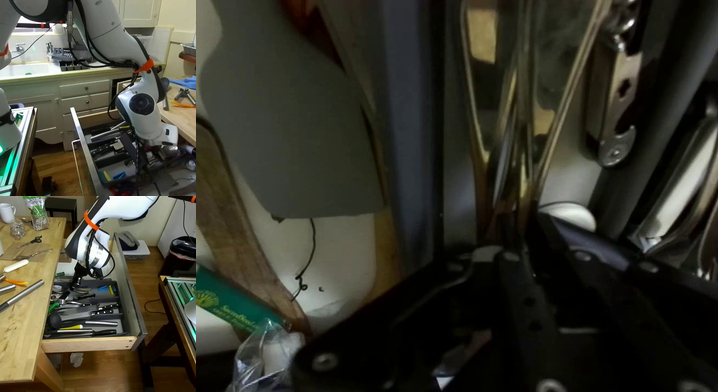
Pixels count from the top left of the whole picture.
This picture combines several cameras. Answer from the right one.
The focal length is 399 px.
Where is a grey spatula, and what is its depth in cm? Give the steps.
Pixel: (289, 120)
Opposite edges: (215, 127), (356, 88)
Size in pixels = sqrt((356 - 215)**2 + (127 - 88)**2) = 146 px
Real size ~ 5.6 cm
Depth = focal length * real size / size in pixels = 399 * 5.6 / 146 = 15.3 cm
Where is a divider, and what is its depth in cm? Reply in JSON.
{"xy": [671, 109], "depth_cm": 16.6}
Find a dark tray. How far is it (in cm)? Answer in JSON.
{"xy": [409, 136], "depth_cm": 12.5}
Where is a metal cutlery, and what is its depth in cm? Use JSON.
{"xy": [523, 136], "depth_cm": 15.1}
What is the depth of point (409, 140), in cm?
12.5
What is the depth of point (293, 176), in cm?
16.9
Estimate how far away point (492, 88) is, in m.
0.141
